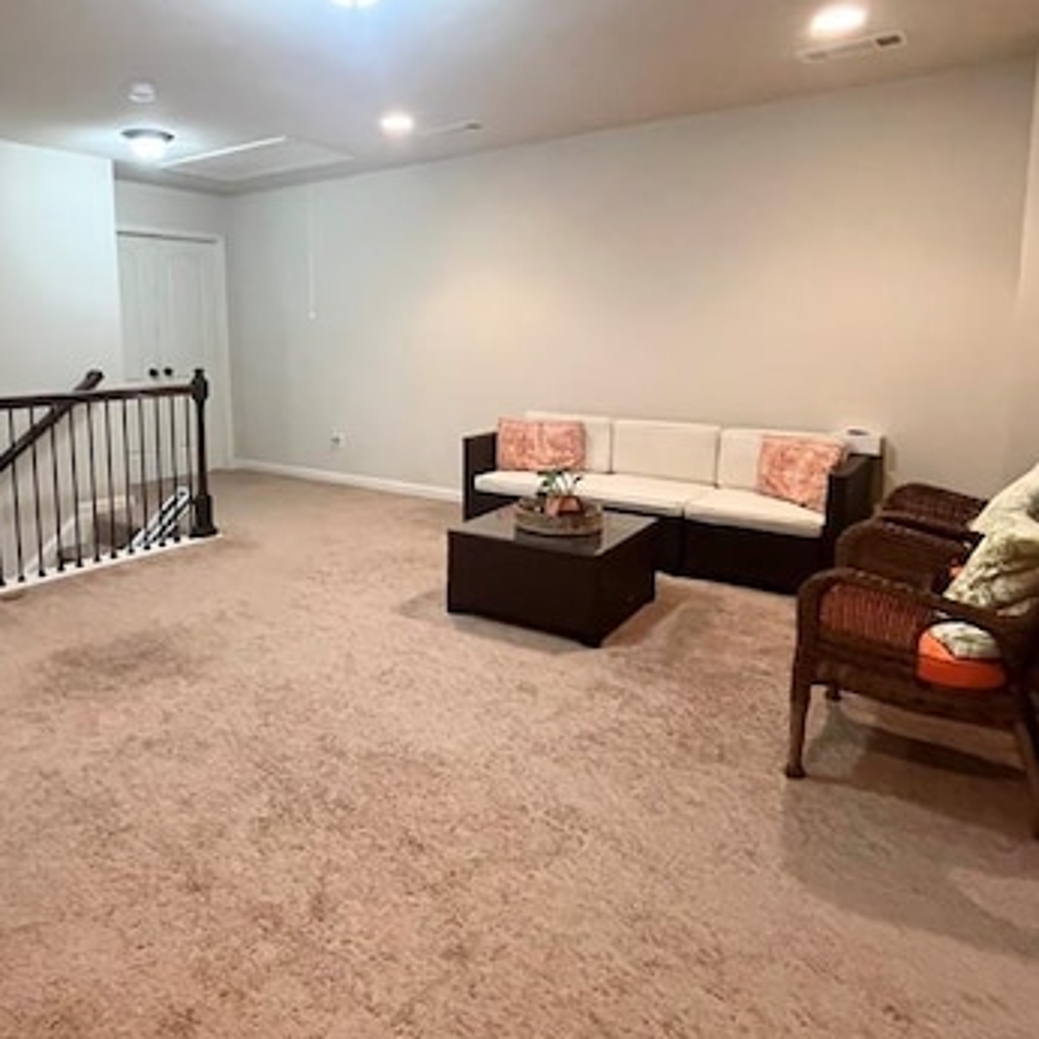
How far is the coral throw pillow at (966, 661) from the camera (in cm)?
218.4
